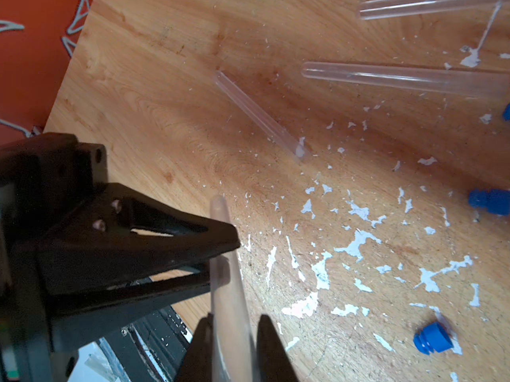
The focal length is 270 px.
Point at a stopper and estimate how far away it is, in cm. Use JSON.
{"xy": [431, 339], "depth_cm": 18.8}
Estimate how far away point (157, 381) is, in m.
0.32
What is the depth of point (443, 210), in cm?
20.1
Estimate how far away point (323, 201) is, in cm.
24.6
